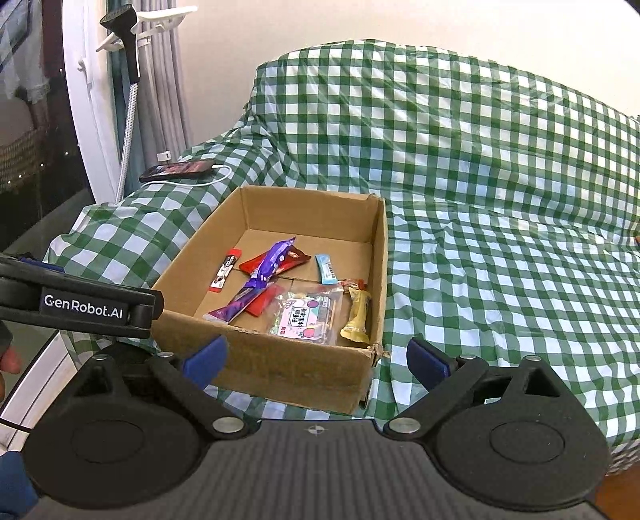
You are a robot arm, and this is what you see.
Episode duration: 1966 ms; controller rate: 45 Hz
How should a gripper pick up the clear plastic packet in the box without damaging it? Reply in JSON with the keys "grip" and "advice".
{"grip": "gentle", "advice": "Pinch the packet lightly by a loose edge and lift it slowly so the plastic does not tear."}
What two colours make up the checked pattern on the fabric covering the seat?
The checked fabric is green and white.
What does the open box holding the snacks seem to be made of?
It seems to be made of brown cardboard.
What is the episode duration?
1966 ms
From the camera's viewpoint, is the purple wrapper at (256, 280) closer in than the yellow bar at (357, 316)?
no
